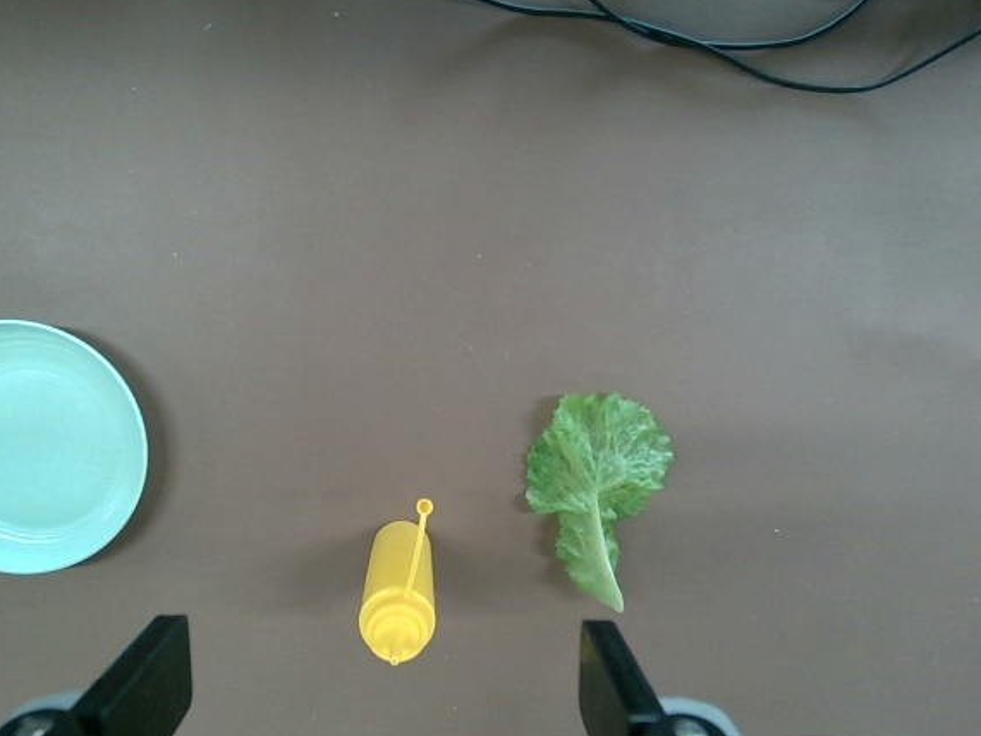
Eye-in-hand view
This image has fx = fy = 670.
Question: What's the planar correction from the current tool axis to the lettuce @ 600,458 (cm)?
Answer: Right: 14.7 centimeters, then down: 3.5 centimeters

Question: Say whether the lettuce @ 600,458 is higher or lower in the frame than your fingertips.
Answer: Higher

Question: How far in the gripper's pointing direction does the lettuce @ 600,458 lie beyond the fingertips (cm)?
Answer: Around 36.8 centimeters

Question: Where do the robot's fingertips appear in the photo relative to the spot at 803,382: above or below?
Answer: Below

